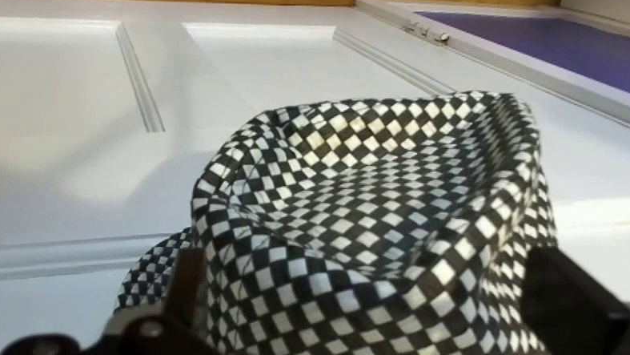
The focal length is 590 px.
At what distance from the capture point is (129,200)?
40.7 centimetres

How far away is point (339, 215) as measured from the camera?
0.756 feet

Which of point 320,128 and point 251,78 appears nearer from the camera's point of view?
point 320,128

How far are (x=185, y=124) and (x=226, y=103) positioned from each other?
8.2 cm

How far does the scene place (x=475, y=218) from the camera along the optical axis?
7.67 inches

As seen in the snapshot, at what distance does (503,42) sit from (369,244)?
0.958 metres

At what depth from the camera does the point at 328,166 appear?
10.86 inches

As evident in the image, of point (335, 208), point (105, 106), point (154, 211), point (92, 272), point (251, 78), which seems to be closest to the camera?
point (335, 208)

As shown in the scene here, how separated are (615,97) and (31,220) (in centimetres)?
64.3

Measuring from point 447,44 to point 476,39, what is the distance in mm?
50

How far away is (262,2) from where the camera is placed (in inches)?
49.72

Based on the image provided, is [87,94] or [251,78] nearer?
[87,94]

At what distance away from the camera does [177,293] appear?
12.8cm

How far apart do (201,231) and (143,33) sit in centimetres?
76.7

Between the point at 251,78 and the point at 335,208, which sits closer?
the point at 335,208

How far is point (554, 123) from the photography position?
65.9 centimetres

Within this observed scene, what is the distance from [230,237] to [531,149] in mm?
119

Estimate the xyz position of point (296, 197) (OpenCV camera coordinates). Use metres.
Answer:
(-0.008, 0.009, 0.250)

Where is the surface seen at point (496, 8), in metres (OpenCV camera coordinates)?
(0.399, -0.374, 1.373)

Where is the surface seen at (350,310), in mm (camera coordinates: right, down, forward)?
(10, 40, 175)

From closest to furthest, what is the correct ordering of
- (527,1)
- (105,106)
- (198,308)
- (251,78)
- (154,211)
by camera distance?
(198,308) < (154,211) < (105,106) < (251,78) < (527,1)

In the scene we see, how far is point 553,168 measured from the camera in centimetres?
54.1

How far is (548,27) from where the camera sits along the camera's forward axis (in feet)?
4.198
